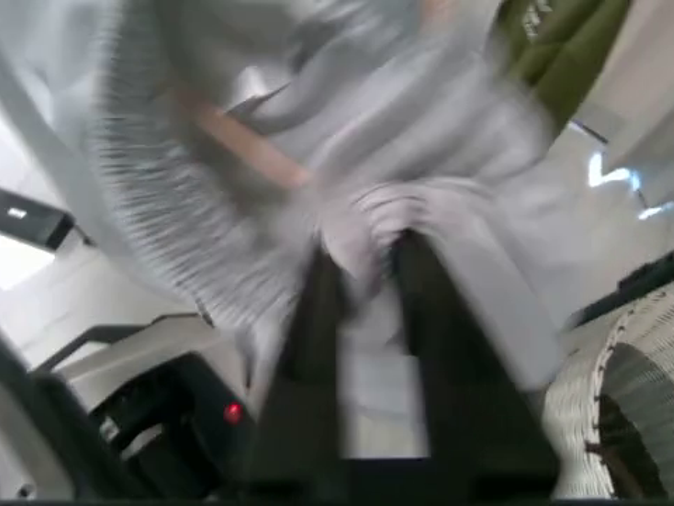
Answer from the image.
What is the distance between the camera and point [94, 339]? Around 820 millimeters
what depth is point [655, 231] at Around 1274 millimeters
Say the depth of point [219, 370]. Around 791 millimeters
Distance from camera to point [195, 479]: does it exceed 1600 millimeters? No
Point [608, 352] is how far from point [219, 370]? Around 613 millimeters
Distance of point [642, 333] from the lens? Around 779 millimeters
Give the 3D distance separating point [94, 339] and point [642, 333]. Around 971 millimeters
